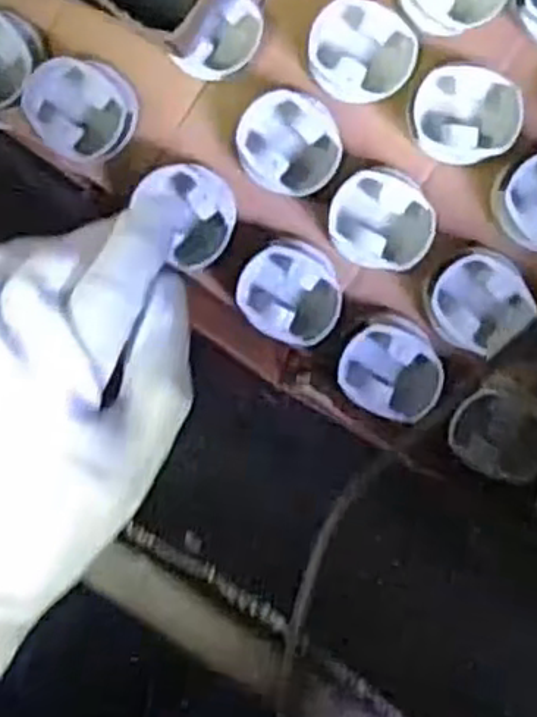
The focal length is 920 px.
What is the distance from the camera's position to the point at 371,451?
69.8 centimetres

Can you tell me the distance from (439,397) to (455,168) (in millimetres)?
171

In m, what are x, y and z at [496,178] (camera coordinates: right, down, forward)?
(0.171, -0.135, 0.684)

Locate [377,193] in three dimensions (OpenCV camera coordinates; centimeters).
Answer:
(8.2, -12.4, 68.1)

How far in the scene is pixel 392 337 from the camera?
2.282ft

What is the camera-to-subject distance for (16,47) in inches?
25.98

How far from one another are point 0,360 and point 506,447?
494mm

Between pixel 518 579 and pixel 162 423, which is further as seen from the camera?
pixel 518 579

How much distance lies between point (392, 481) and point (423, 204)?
203 mm

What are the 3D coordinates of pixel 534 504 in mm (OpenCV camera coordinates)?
(195, 104, 704)

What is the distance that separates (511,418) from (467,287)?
10.3cm

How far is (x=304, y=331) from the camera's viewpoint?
70.1 centimetres

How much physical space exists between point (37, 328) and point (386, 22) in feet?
1.453

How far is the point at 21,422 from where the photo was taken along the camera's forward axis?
11.39 inches

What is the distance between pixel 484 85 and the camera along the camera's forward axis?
0.656 m

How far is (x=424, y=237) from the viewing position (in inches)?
26.84

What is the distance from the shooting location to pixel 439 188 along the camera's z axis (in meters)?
0.693

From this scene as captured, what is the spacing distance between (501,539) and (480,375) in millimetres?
118

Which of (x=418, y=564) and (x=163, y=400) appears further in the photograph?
(x=418, y=564)

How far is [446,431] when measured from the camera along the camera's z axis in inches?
27.58

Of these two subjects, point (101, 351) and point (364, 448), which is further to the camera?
point (364, 448)
